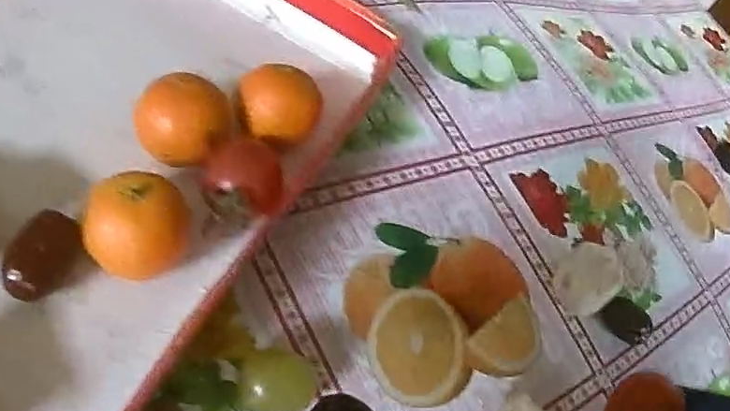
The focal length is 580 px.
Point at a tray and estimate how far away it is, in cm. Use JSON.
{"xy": [5, 67], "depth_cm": 20.9}
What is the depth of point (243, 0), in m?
0.273
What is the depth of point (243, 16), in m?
0.271
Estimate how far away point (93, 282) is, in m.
0.180
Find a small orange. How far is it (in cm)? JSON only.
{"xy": [135, 224], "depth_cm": 16.6}
